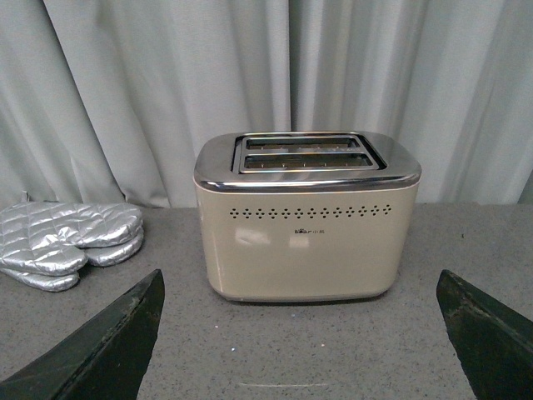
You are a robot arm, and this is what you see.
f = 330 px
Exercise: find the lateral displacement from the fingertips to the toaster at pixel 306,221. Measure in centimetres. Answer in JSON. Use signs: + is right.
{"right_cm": 3.3}
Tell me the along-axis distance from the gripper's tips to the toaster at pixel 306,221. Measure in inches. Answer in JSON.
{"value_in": 8.6}
